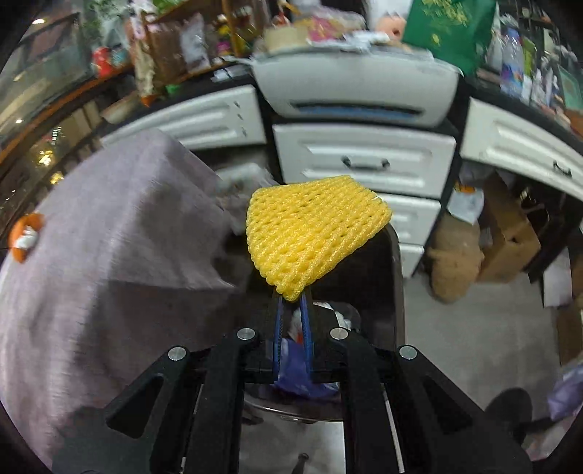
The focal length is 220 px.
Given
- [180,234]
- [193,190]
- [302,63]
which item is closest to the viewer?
[180,234]

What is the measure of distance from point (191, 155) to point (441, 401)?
35.9 centimetres

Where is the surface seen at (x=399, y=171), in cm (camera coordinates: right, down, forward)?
(25.6, -15.7, 48.0)

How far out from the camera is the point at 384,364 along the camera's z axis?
65 millimetres

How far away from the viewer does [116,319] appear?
0.112m

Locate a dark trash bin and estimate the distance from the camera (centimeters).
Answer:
(364, 277), 41.9 centimeters

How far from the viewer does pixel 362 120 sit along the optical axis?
0.425m

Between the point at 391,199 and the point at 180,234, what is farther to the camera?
the point at 391,199

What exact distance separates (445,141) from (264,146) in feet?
1.466

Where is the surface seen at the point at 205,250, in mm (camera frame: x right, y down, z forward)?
(-105, 17, 257)

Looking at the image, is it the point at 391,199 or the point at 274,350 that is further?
the point at 391,199

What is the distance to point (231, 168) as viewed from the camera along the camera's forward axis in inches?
24.66

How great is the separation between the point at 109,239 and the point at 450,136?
0.594 metres

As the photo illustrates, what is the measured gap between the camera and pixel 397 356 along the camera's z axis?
0.206ft

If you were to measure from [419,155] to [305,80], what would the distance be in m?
0.299

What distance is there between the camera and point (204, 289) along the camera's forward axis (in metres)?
0.207

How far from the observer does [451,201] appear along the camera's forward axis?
636mm

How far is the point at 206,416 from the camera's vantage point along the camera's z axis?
39 millimetres

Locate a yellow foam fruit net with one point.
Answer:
(313,230)
